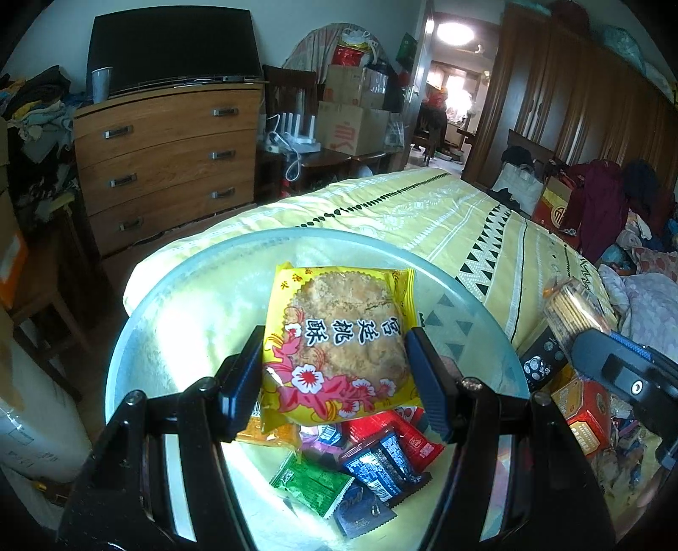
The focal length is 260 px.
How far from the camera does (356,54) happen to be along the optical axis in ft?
4.17

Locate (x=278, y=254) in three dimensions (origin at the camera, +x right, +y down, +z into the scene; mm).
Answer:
(-60, -17, 272)

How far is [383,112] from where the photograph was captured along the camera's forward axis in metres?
1.53

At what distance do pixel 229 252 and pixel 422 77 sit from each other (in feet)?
8.26

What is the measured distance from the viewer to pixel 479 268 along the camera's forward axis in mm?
551

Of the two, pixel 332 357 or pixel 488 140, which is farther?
pixel 488 140

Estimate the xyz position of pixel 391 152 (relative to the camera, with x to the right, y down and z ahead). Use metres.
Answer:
(0.427, -0.891, 1.800)

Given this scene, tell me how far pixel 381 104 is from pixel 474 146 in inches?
32.52

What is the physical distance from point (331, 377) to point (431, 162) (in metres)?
4.09

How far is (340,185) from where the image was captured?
0.72 m

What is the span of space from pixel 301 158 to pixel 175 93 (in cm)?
70.8

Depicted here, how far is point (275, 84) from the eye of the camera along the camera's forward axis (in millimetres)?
1172

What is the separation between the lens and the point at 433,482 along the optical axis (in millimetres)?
179

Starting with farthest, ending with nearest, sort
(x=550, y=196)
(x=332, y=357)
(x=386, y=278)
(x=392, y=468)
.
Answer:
(x=550, y=196) → (x=392, y=468) → (x=386, y=278) → (x=332, y=357)

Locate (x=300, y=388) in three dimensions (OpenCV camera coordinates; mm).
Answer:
(-12, 42, 86)

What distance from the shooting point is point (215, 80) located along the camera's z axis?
2.417 ft

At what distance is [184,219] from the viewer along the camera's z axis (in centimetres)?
90.6

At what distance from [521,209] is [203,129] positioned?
6.159 ft

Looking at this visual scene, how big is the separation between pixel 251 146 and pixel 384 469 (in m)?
1.14

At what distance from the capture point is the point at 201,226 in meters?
0.99

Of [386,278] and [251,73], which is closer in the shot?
[386,278]

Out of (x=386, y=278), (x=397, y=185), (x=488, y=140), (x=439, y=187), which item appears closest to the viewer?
(x=386, y=278)

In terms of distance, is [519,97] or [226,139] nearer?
[226,139]
